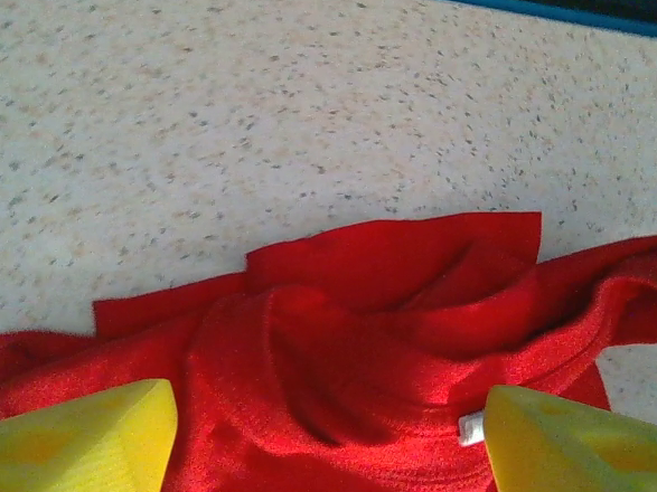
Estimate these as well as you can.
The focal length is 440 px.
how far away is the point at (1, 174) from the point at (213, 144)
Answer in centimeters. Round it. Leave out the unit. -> 9
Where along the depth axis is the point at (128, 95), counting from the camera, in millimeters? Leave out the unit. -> 198
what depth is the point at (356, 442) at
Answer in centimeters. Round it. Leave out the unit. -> 14
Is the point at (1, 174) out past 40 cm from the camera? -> No
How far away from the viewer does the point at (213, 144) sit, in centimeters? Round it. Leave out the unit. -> 20
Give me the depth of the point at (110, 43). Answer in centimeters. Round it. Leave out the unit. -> 20
